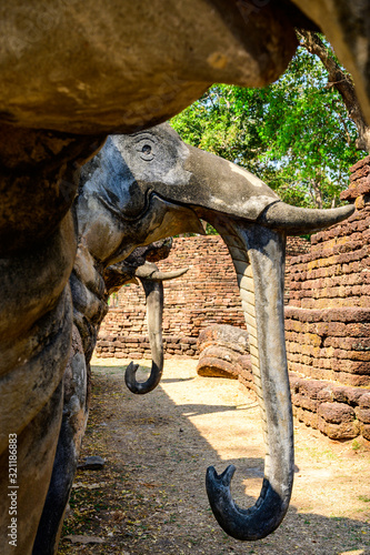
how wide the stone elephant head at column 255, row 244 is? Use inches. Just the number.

34.8

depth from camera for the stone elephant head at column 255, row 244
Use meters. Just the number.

2.770

